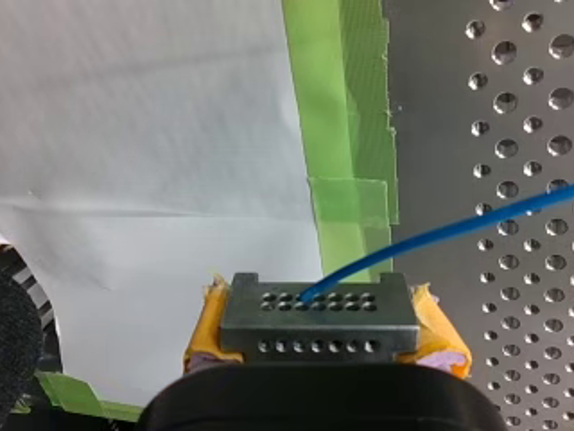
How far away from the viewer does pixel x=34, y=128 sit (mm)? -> 338 mm, roughly.
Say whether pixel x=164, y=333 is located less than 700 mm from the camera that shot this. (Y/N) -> Y
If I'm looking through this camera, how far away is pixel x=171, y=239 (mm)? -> Depth: 342 mm.
